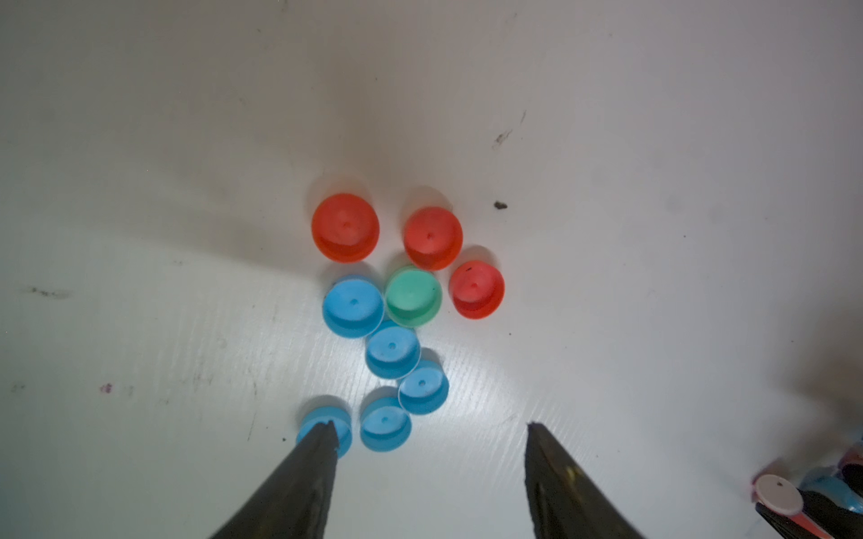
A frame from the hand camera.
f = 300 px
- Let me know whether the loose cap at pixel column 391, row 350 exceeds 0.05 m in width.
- no
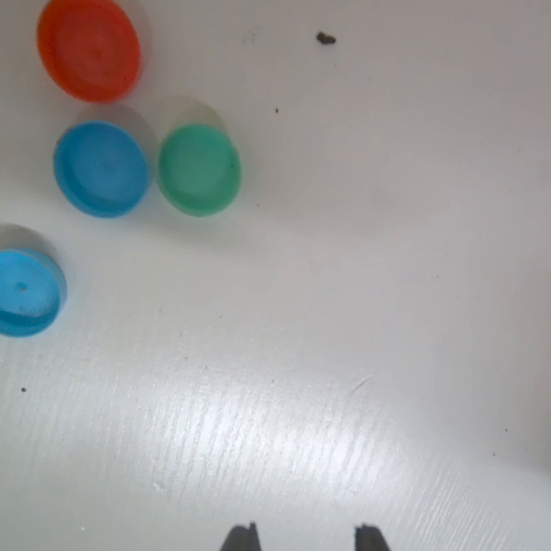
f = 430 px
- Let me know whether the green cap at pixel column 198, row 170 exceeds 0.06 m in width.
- no
